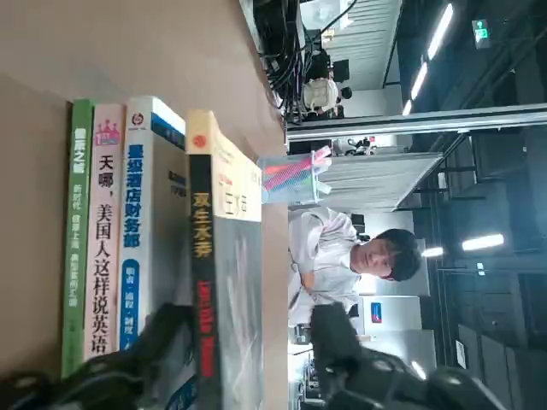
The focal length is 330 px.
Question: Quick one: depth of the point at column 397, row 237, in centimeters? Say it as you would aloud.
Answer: one hundred thirty-three centimetres

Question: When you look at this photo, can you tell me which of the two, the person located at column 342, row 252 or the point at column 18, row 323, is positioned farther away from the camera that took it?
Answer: the person located at column 342, row 252

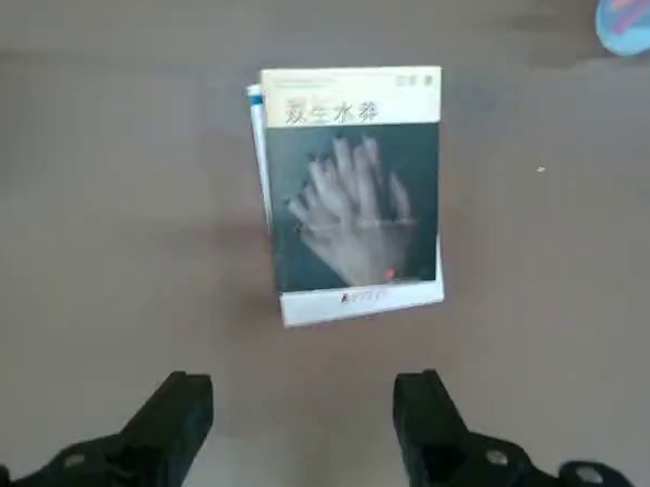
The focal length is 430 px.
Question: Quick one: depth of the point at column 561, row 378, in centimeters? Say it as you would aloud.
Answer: fifty-five centimetres

